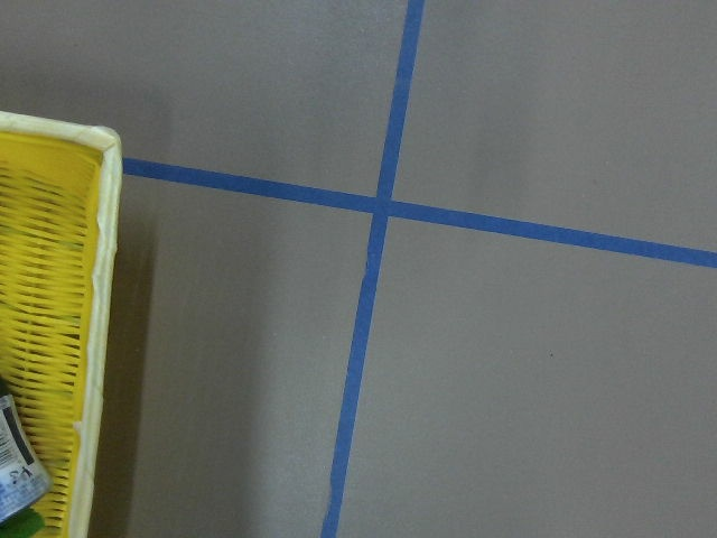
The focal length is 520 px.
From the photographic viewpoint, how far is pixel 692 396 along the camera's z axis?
34.4cm

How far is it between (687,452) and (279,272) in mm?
297

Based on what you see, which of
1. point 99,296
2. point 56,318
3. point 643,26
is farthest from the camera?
point 643,26

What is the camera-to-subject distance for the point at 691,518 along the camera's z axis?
0.350m

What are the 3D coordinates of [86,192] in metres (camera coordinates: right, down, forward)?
(-0.152, -0.042, 0.289)

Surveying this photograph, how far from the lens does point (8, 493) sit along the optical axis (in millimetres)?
276

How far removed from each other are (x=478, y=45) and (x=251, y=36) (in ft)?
0.464

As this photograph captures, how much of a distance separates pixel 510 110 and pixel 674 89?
0.357 feet

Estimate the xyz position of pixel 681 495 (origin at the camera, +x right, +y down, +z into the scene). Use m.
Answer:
(0.219, 0.155, 0.348)

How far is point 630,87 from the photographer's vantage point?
330 millimetres

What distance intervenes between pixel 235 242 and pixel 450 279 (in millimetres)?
138

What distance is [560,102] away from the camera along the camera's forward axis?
1.078 feet

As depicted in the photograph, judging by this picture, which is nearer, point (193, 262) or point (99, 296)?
point (99, 296)

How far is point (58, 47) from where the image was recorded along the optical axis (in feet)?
1.024

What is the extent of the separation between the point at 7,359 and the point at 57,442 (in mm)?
58

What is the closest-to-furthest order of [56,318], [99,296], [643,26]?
[99,296], [56,318], [643,26]

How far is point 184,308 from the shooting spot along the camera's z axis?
1.054 ft

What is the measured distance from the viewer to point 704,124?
1.096ft

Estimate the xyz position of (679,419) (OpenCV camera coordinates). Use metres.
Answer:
(0.214, 0.102, 0.344)

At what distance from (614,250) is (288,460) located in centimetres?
25.0

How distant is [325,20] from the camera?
0.319m

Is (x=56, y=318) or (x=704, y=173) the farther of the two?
(x=704, y=173)

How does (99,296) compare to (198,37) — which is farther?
(198,37)
